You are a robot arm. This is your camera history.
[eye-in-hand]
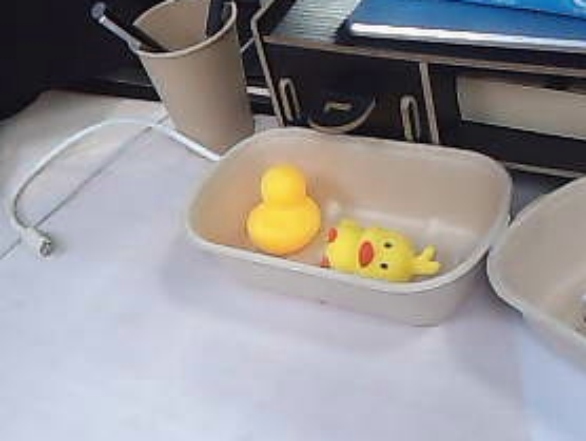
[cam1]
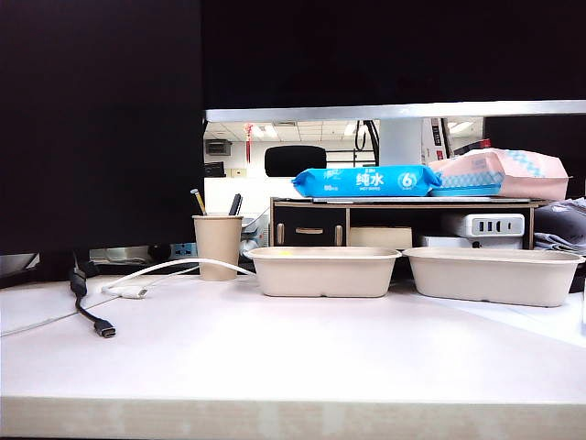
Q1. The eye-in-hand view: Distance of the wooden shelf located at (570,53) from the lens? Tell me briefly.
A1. About 48.7 cm from the camera.

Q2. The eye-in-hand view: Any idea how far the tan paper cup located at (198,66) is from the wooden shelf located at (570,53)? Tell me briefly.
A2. About 24.7 cm.

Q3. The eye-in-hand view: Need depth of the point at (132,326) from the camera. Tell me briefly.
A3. Close to 57.7 cm.

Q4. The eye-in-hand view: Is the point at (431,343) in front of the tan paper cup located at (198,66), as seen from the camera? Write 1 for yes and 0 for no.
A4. 1

